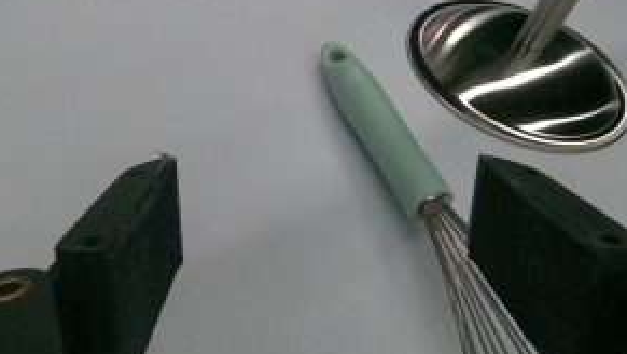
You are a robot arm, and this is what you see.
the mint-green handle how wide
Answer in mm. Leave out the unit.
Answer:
24
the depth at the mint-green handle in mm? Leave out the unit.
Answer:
228
